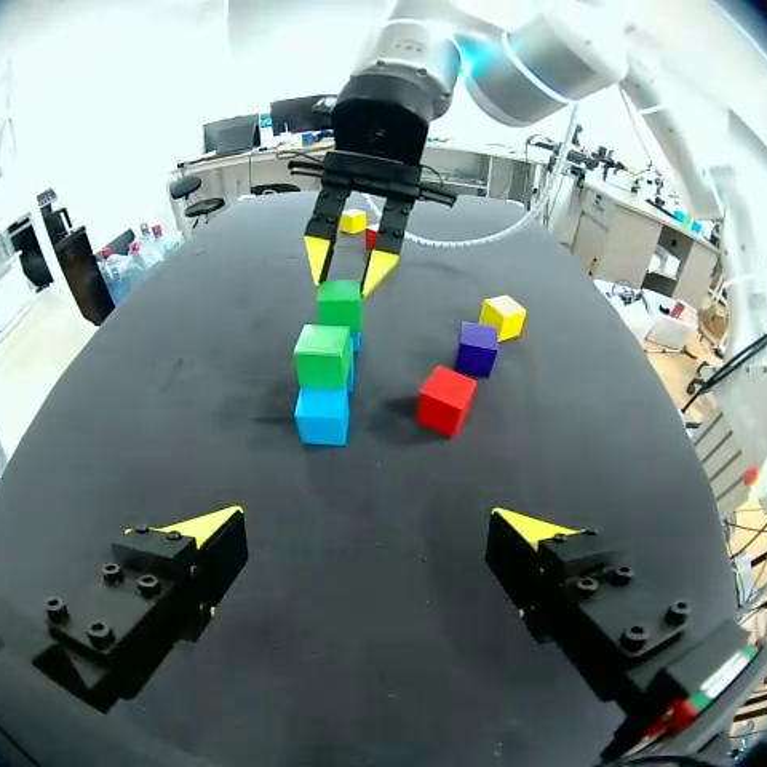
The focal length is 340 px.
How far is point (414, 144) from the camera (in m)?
0.189
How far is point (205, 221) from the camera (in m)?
2.237
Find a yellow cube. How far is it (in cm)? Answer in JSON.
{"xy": [500, 312], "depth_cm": 27.8}
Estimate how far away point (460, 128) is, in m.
2.075
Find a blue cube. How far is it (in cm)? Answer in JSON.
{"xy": [323, 408], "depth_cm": 20.5}
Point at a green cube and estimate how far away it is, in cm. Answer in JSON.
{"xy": [323, 352], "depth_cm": 19.7}
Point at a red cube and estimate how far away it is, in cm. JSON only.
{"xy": [448, 392], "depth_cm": 21.4}
